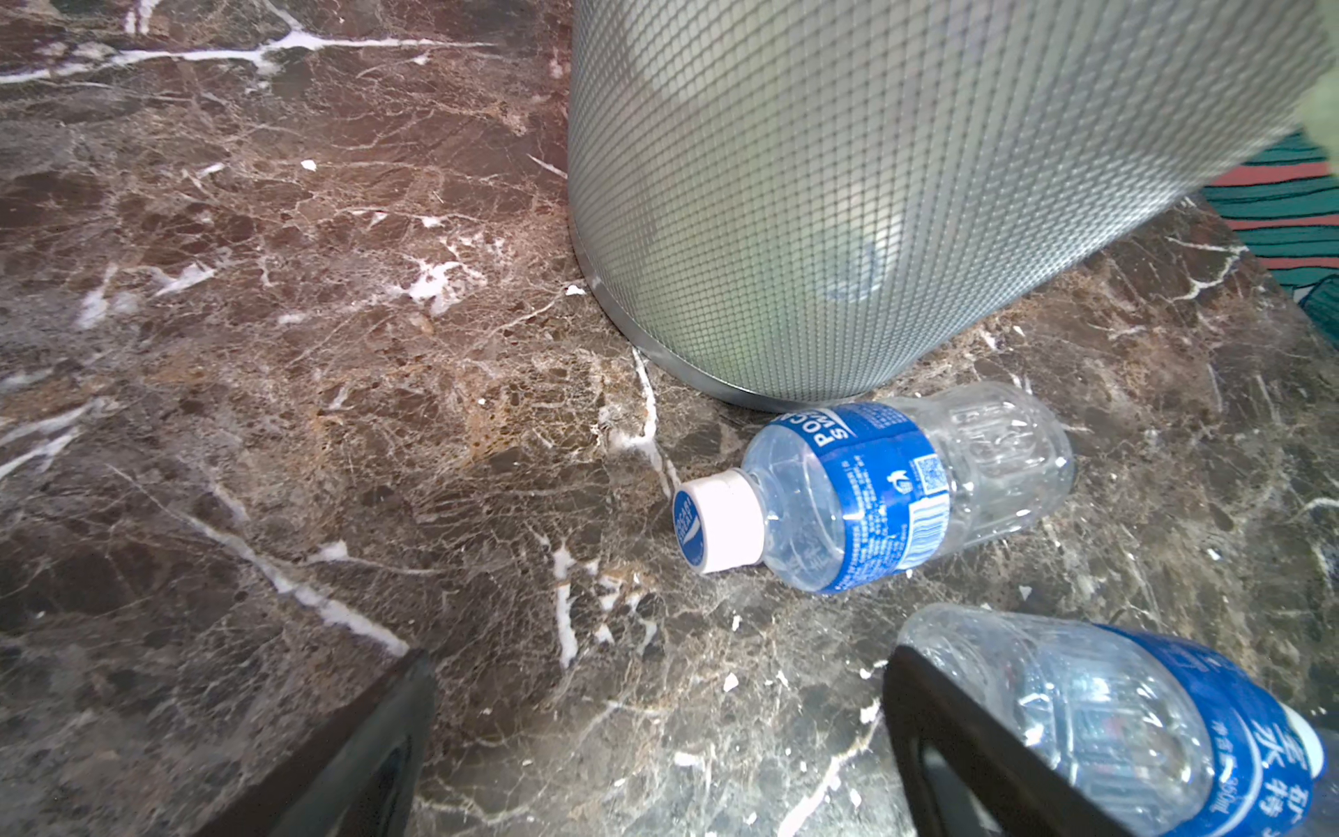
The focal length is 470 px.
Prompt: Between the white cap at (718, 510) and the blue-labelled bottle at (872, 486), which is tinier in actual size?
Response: the white cap

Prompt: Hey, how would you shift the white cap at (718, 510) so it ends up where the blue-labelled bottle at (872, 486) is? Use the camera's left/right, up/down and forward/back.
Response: 51 mm to the right, 7 mm up, 0 mm forward

